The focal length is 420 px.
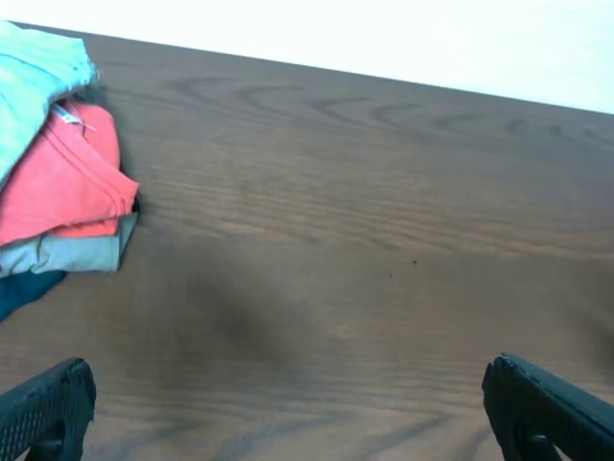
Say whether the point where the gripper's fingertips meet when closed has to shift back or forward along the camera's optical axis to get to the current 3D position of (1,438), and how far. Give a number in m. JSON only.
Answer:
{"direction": "back", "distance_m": 0.031}

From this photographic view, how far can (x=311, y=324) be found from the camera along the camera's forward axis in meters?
0.40

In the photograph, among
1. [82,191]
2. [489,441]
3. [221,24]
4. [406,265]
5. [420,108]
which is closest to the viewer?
[82,191]

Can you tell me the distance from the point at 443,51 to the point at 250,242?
0.47 metres

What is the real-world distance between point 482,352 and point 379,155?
0.924ft

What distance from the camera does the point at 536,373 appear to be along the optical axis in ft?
0.27

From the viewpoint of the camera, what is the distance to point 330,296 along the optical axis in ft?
1.39

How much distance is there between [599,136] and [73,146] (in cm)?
82.5

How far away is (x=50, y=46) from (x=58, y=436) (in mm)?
358

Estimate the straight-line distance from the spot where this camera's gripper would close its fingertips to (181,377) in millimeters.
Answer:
283

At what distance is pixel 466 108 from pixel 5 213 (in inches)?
26.02

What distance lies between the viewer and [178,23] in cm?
59.6

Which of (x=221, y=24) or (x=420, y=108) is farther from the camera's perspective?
(x=420, y=108)

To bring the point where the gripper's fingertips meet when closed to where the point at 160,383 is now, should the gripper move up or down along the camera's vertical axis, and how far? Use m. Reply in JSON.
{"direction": "down", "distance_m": 0.092}

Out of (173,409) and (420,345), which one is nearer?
(173,409)

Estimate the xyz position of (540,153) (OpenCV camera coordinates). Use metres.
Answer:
(0.371, -0.123, 0.672)

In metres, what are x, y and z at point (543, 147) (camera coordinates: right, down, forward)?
(0.380, -0.133, 0.682)

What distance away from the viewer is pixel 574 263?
53.9cm

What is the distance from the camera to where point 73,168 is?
31.8 cm

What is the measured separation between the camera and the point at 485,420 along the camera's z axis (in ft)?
1.26

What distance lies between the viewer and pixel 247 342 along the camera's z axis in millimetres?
375

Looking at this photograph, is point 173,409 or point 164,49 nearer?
point 173,409

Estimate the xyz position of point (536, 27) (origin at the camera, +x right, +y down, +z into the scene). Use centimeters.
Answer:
(35.6, -31.5, 65.4)

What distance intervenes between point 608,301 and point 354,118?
399 millimetres

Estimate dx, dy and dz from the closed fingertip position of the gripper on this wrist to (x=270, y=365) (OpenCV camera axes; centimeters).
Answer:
(-2.8, 8.6, 27.2)

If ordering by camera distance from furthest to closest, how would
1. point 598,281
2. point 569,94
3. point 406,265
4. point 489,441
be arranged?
point 569,94, point 598,281, point 406,265, point 489,441

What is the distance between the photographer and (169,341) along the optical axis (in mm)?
359
